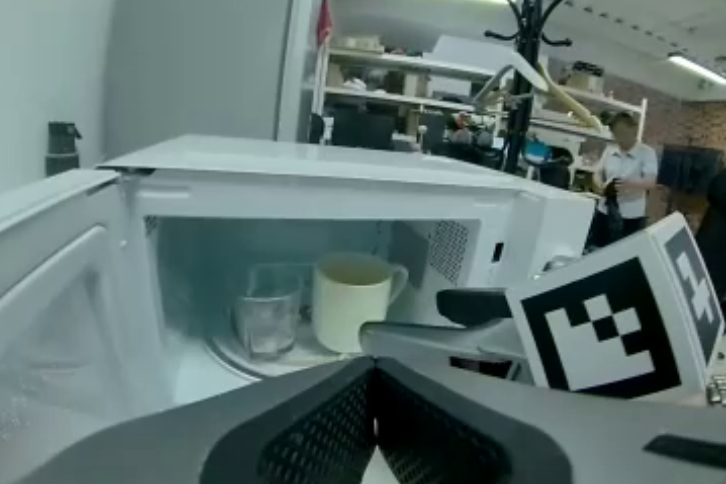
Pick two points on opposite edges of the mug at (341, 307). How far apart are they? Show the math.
Physical size ~ 11.6 cm
Edges: (323, 345), (369, 253)
Size in the image = sqrt((369 - 323)**2 + (345 - 253)**2) = 103 px
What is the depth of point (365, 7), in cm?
334.0
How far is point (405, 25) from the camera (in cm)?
339.2
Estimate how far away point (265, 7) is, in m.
0.664
